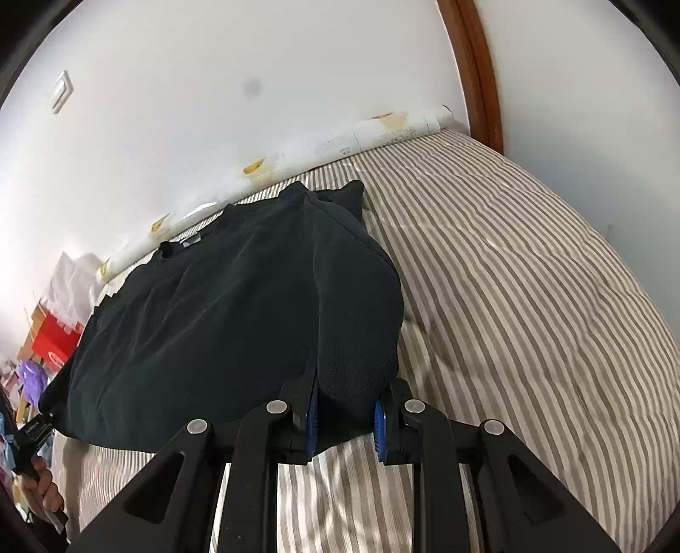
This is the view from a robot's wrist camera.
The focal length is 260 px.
nearer the camera? the spot at pixel column 390, row 244 or the spot at pixel column 408, row 119 Answer: the spot at pixel column 390, row 244
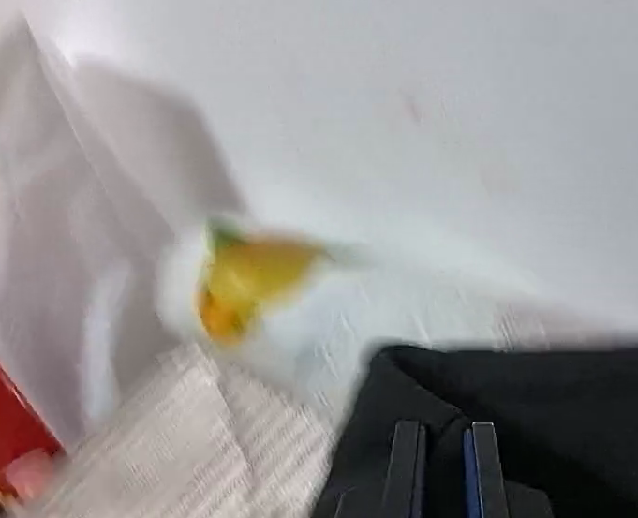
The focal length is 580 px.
nearer the camera? the spot at pixel column 111, row 294 or the spot at pixel column 615, row 251 Answer: the spot at pixel column 615, row 251
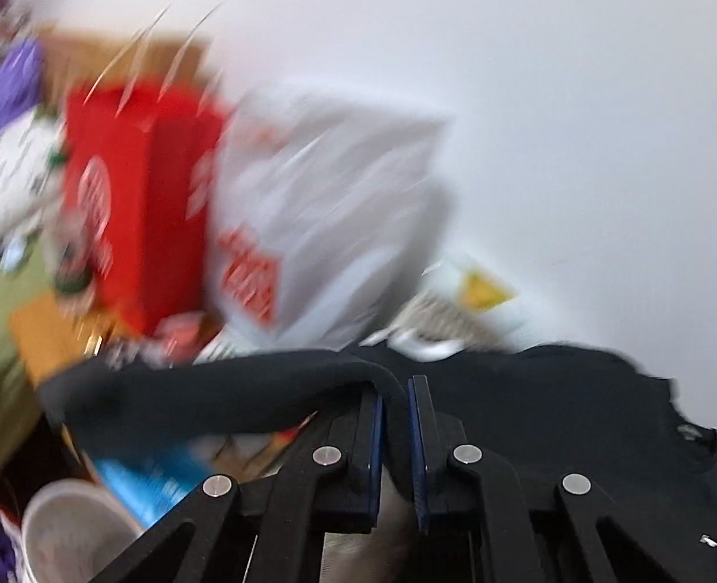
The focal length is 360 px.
nearer the camera? the spot at pixel column 594, row 190 or the spot at pixel column 160, row 56 Answer: the spot at pixel column 594, row 190
